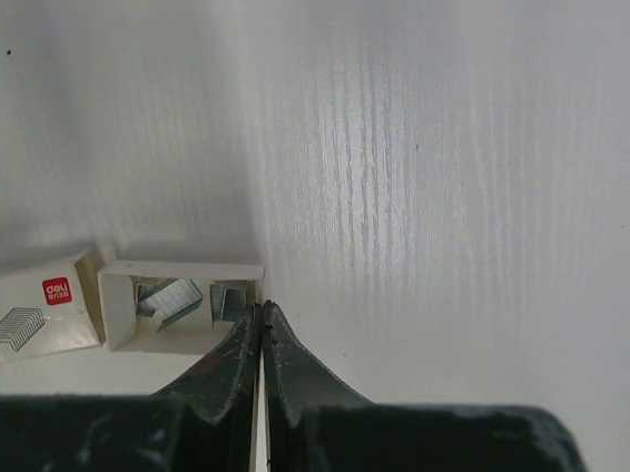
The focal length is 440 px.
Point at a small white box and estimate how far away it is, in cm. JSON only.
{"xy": [35, 311], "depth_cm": 14.4}
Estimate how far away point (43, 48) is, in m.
0.132
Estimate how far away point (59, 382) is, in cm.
16.9
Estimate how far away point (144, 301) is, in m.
0.151
